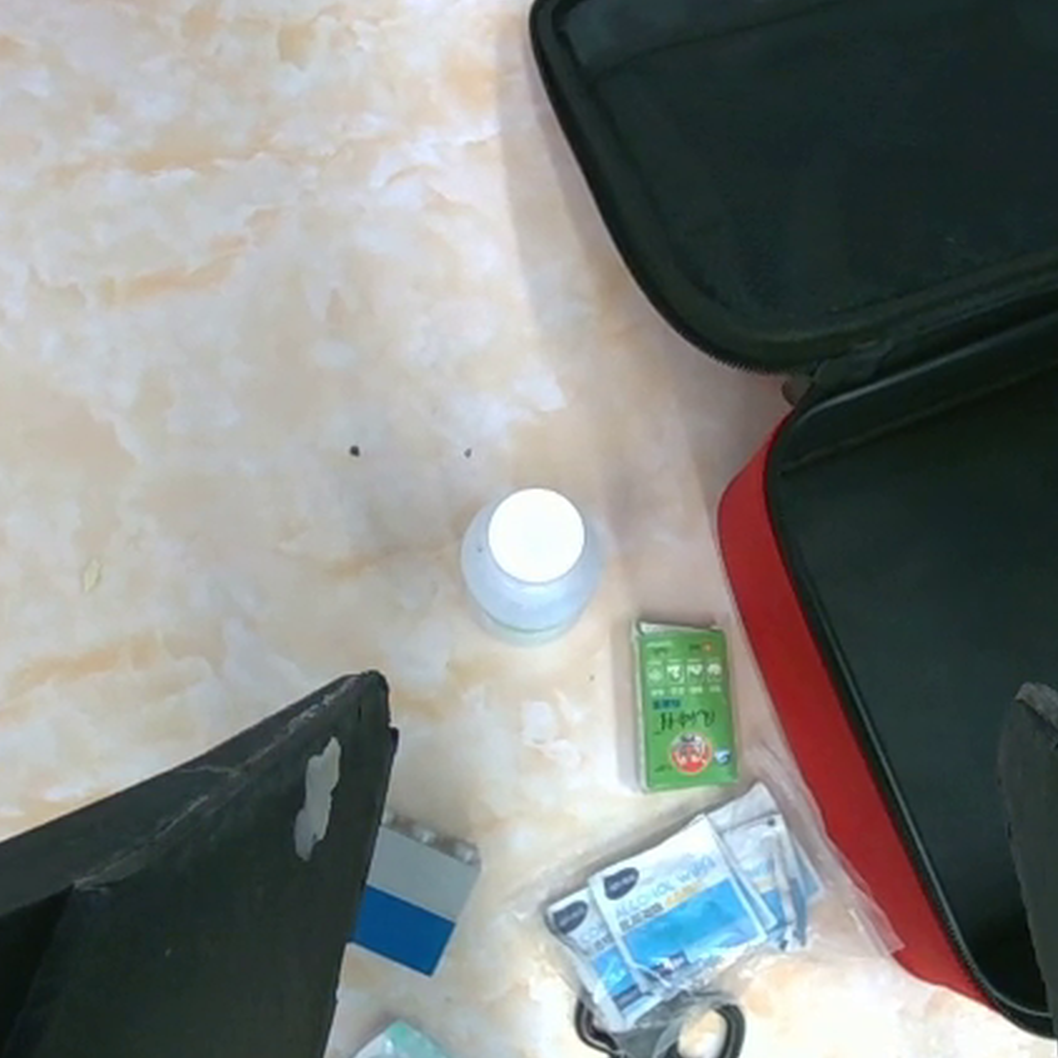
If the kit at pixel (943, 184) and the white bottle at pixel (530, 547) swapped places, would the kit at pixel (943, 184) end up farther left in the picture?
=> yes
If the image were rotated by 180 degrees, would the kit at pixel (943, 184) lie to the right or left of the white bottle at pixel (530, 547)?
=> left
